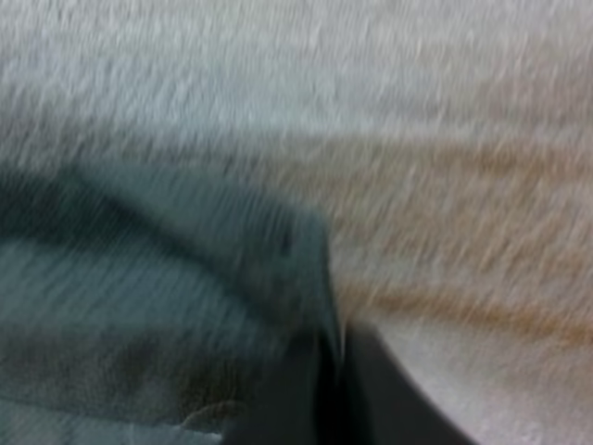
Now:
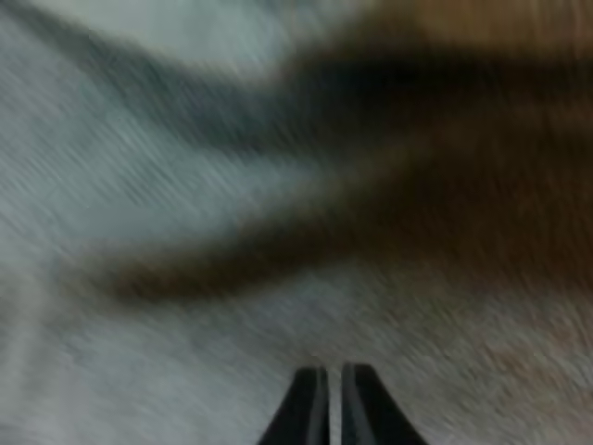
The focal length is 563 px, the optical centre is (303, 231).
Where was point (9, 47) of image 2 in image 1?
[14, 96]
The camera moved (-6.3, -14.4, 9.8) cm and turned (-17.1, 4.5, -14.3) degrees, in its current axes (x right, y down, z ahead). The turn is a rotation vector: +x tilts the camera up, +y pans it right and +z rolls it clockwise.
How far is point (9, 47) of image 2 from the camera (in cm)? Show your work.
Same point in image 1: (14, 96)
Lens distortion: small
Without the rotation = (14, 96) rotated by (17.1, -4.5, 14.3) degrees = (-20, -205)
Parallax in y = -205 - 47 = -252 px
Pixels from centre = -205 - 231 = -436 px
Depth = (focal length * move down - pixels from centre * move ahead) / parallax = (563 * (-14.4) - (-436) * 9.8) / (-252) = (-8107.2 - (-4272.8)) / (-252) = -3834.4 / (-252) = 15.2 cm
